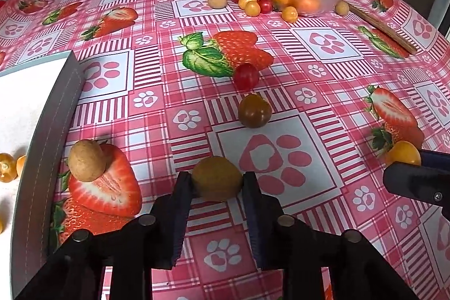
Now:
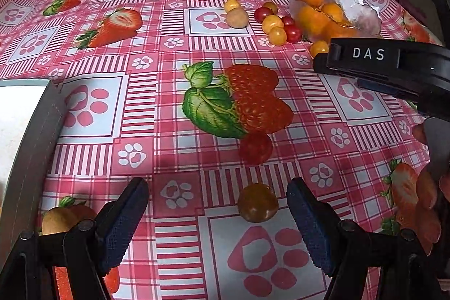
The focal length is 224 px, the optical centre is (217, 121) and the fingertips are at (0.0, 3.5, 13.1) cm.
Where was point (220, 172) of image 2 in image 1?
[220, 99]
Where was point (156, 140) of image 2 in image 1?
[165, 86]
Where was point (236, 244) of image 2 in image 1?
[243, 150]
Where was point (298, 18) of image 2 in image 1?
out of view
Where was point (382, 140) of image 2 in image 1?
[356, 72]
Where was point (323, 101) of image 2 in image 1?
[297, 48]
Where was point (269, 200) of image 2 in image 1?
[263, 106]
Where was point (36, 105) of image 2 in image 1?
[59, 73]
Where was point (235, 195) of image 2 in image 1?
[235, 113]
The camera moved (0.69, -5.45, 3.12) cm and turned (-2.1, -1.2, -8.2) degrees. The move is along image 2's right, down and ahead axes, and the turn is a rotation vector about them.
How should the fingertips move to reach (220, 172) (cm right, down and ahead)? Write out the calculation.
In image 1: (220, 99)
Lens distortion: small
Without the rotation = (220, 99) rotated by (2.1, 1.2, 8.2) degrees = (228, 92)
Shift in y = 92 - 172 = -80 px
Pixels from centre = 92 - 121 = -29 px
Depth = (focal length * move down - pixels from centre * move ahead) / shift = (224 * (-5.45) - (-29) * 3.12) / (-80) = (-1220.8 - (-90.48)) / (-80) = -1130.32 / (-80) = 14.1 cm
Right of the camera = (x - centre x) * depth / focal length = (220 - 217) * 14.1 / 224 = 0.2 cm
Down from the camera = (y - centre y) * depth / focal length = (172 - 121) * 14.1 / 224 = 3.2 cm
Offset = (right, down, depth) - fingertips = (0.2, 3.2, 14.1) - (0.0, 3.5, 13.1) = (0.2, -0.3, 1.0) cm
Between the fingers? maybe
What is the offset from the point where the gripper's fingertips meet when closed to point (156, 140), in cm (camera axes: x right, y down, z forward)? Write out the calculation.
In image 1: (165, 86)
Lens distortion: small
Without the rotation = (165, 86) rotated by (2.1, 1.2, 8.2) degrees = (176, 71)
Shift in y = 71 - 140 = -69 px
Pixels from centre = 71 - 121 = -50 px
Depth = (focal length * move down - pixels from centre * move ahead) / shift = (224 * (-5.45) - (-50) * 3.12) / (-69) = (-1220.8 - (-156)) / (-69) = -1064.8 / (-69) = 15.4 cm
Right of the camera = (x - centre x) * depth / focal length = (156 - 217) * 15.4 / 224 = -4.2 cm
Down from the camera = (y - centre y) * depth / focal length = (140 - 121) * 15.4 / 224 = 1.3 cm
Offset = (right, down, depth) - fingertips = (-4.2, 1.3, 15.4) - (0.0, 3.5, 13.1) = (-4.2, -2.2, 2.3) cm
Between the fingers? no
